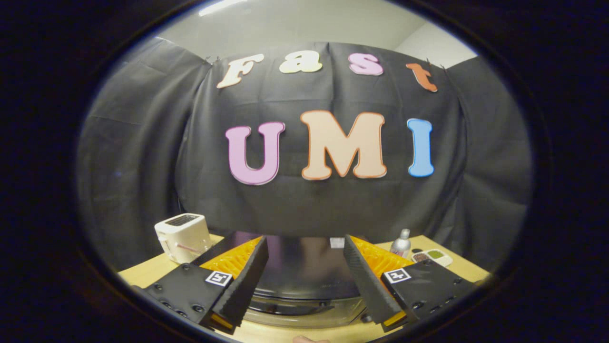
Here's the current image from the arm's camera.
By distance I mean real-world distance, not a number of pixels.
Operator: I want to know how far pixel (277, 192) is from pixel (185, 160). Roughly is fine.
Robot: 571 mm
Operator: How much distance separates the camera from pixel (277, 192)? Roughly is fine.
Robot: 626 mm
Operator: How far apart are pixel (366, 119) and pixel (415, 190) in real space, point to point? Roughly is fine.
Robot: 423 mm
Operator: Between pixel (221, 229) and pixel (317, 193), how far is it? Roughly is fine.
Robot: 549 mm
Operator: Depth order question: does pixel (415, 190) come after pixel (221, 229) going away from the camera? (Y/N)
Robot: N
Operator: What's the distance to pixel (204, 98) from the camera position? Roughly is fine.
Robot: 651 mm
Operator: What is the depth value of pixel (366, 119)? Roughly is fine.
Robot: 569 mm
